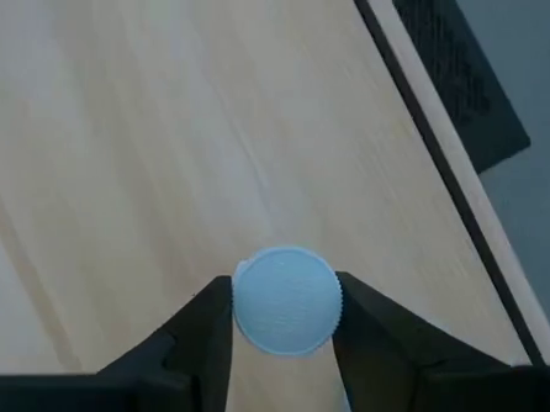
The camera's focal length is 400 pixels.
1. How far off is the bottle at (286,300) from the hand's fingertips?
I estimate 1.6 centimetres.
